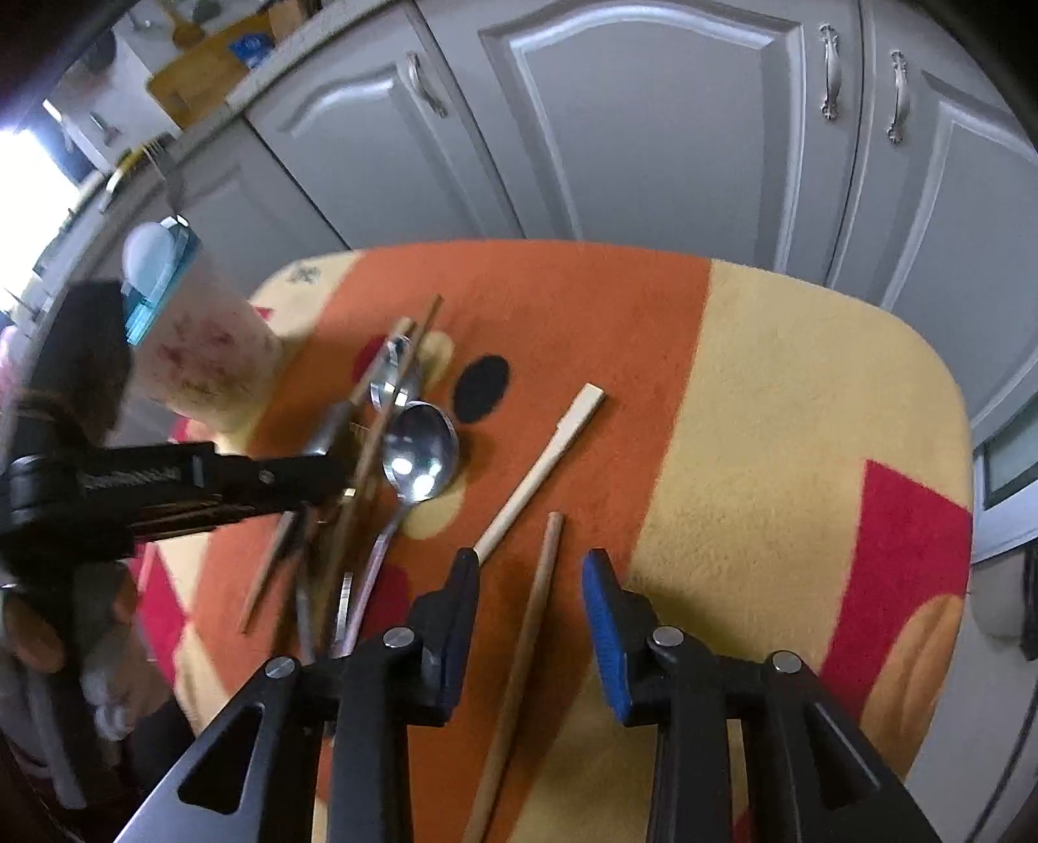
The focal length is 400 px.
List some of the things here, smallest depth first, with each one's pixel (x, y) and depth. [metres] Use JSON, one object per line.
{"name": "wooden chopstick", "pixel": [590, 396], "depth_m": 0.160}
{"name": "metal spoon", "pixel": [420, 445], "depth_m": 0.162}
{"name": "wooden chopstick", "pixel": [327, 589], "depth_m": 0.165}
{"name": "wooden chopstick", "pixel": [263, 577], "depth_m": 0.184}
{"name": "metal spoon", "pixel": [383, 382], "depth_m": 0.192}
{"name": "gray cabinet door", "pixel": [244, 209], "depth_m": 0.501}

